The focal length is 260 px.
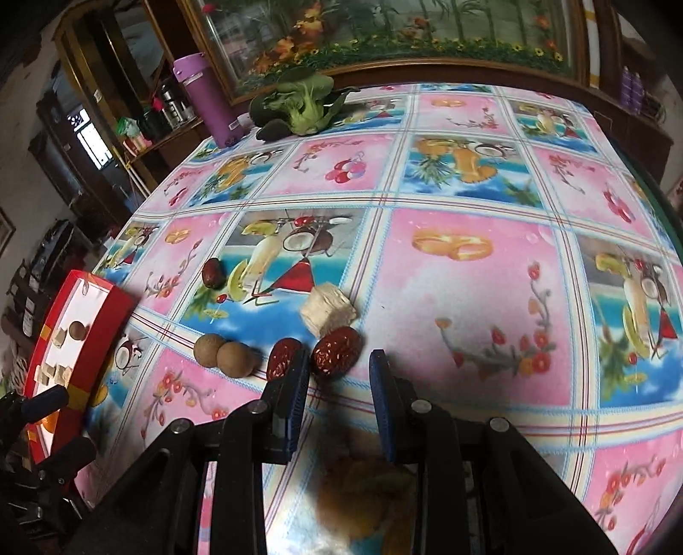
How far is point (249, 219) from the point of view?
230 mm

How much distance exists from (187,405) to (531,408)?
194mm

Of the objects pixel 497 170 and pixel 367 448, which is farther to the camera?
pixel 497 170

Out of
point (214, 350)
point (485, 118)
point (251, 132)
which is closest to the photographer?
point (214, 350)

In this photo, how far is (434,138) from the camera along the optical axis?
0.244 m

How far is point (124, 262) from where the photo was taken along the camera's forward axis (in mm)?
278

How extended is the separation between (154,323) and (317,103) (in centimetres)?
33.2

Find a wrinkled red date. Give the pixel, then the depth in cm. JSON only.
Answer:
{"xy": [336, 352], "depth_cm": 12.0}

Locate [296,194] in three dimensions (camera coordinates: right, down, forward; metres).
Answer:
(-0.039, -0.088, 0.233)

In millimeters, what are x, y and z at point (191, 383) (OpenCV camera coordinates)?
(-96, 62, 145)

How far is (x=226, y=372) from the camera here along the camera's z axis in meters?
0.129

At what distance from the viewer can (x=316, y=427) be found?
0.115 meters

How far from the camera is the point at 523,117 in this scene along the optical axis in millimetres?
239

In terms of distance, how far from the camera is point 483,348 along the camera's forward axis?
11.5 centimetres

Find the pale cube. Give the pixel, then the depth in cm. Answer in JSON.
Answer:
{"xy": [328, 311], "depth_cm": 12.6}

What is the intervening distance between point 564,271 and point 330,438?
0.169 meters

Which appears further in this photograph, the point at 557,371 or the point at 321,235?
the point at 321,235

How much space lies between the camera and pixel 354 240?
0.178 metres

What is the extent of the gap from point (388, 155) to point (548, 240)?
0.561ft
